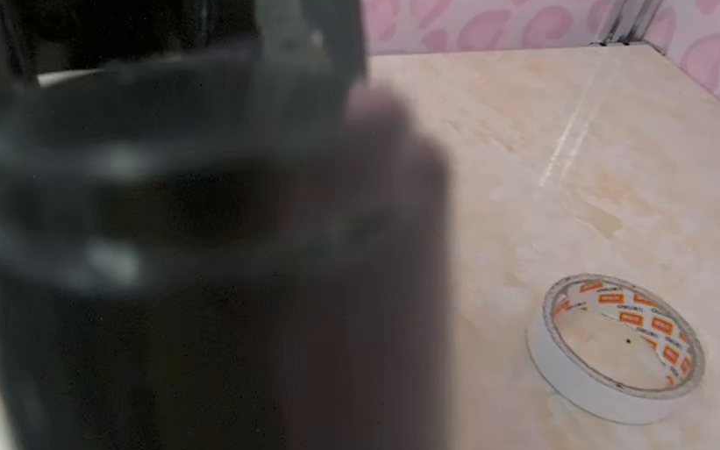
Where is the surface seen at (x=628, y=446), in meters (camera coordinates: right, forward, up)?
(0.144, 0.369, -0.119)

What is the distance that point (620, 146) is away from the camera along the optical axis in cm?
60.9

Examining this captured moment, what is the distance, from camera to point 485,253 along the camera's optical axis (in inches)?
18.43

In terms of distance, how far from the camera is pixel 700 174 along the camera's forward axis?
1.957 ft

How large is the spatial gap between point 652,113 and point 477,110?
17.3cm

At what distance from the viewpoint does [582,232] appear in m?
0.507

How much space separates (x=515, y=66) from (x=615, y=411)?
1.352ft

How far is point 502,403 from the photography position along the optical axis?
1.220 ft

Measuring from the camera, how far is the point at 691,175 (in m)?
0.591

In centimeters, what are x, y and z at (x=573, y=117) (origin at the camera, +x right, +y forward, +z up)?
(19.1, 63.6, 9.2)

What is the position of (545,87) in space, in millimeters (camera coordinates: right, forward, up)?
(174, 672, 126)

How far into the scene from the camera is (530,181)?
0.546 m

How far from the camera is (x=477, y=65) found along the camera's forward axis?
686mm

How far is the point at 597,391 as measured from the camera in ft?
1.214

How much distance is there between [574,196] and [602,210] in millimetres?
22
